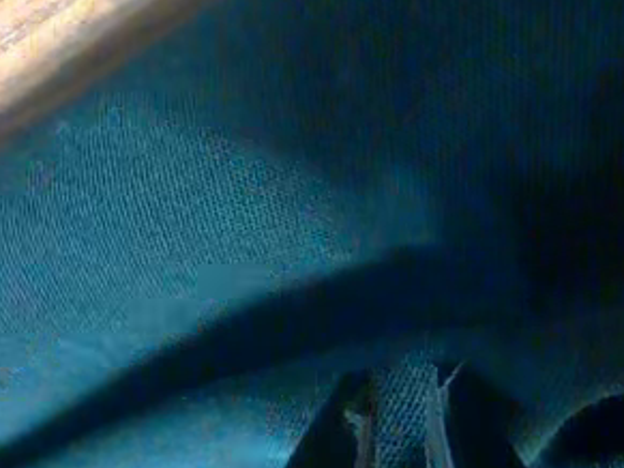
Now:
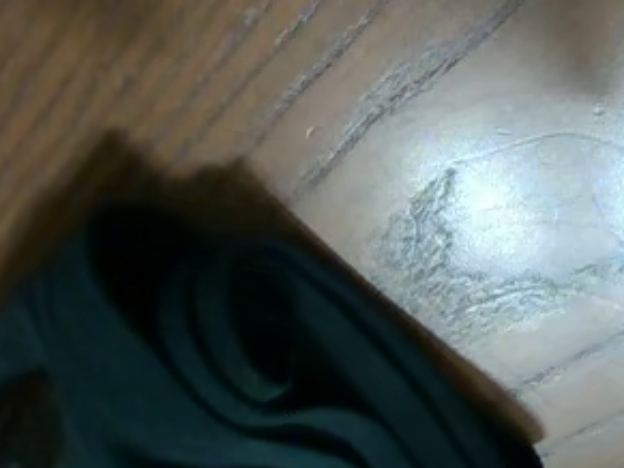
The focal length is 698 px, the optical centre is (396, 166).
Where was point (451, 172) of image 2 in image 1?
out of view
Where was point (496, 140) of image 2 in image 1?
out of view
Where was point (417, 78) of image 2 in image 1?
out of view
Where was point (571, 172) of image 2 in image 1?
out of view
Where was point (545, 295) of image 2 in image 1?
out of view
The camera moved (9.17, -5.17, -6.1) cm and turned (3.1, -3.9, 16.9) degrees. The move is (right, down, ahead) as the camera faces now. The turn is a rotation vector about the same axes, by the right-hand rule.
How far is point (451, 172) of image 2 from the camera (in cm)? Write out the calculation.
In image 1: out of view, so can't triangulate
Depth by eye ≈ 13.9 cm
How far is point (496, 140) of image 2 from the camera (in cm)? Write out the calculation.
In image 1: out of view, so can't triangulate
Depth by eye ≈ 13.4 cm
